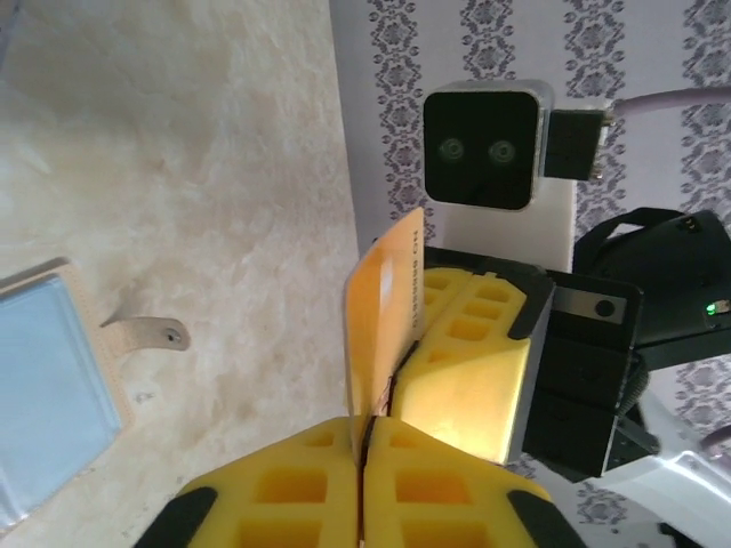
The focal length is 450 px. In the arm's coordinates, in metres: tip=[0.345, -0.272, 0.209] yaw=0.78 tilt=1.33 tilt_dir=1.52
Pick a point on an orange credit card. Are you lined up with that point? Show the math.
Orange credit card: at (386, 309)
Going straight down, the gripper lands: left of the image
Error right in the image ≈ -0.007 m, ignoring height (the point only appears right of the landing spot because of the viewpoint)
Error up in the image ≈ 0.027 m
Image right, in the arm's axes = (cos(yaw), sin(yaw)) = (cos(0.78), sin(0.78)) = (0.711, 0.703)
Image up, in the arm's axes = (-sin(yaw), cos(yaw)) = (-0.703, 0.711)
Move = error right · image right + error up · image up = -0.007 · (0.711, 0.703) + 0.027 · (-0.703, 0.711) = (-0.024, 0.014) m
Target = tip + move = (0.345, -0.272) + (-0.024, 0.014) = (0.321, -0.258) m
Distance to move = √((-0.024)² + 0.014²) = 0.028 m
Lined up (within 0.02 m)? 0.028 ≥ 0.02, so no
